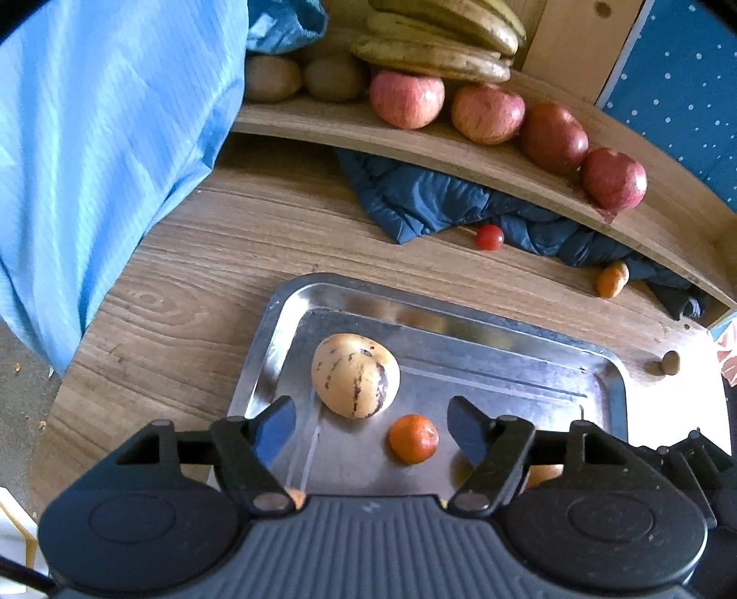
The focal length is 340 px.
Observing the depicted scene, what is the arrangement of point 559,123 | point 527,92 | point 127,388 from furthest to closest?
point 527,92
point 559,123
point 127,388

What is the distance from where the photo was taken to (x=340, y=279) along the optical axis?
24.4 cm

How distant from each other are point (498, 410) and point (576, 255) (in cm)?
19.4

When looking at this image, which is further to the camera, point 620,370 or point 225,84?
point 620,370

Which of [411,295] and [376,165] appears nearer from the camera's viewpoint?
[411,295]

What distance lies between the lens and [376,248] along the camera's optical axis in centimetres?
28.5

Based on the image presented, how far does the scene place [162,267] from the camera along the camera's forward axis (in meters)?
0.246

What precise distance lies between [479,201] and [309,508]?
282 millimetres

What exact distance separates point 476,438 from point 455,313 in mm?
147

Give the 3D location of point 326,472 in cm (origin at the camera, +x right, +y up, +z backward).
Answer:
(-2.8, -9.4, -19.2)

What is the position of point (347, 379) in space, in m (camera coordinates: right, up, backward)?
(-0.013, -0.031, -0.175)

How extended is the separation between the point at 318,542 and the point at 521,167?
0.320m

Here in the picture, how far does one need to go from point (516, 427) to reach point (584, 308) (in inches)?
10.30

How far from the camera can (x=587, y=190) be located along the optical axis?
268mm

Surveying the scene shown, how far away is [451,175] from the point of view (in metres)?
0.270

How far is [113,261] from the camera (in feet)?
0.703

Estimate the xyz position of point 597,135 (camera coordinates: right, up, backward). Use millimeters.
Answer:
(246, 200, -271)

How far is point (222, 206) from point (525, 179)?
28.0 cm

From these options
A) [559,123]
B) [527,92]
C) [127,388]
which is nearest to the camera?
[127,388]

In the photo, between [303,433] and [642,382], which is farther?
[642,382]

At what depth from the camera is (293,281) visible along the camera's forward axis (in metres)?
0.238

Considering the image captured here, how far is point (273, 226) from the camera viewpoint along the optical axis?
0.283m

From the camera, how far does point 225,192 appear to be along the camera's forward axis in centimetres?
29.7
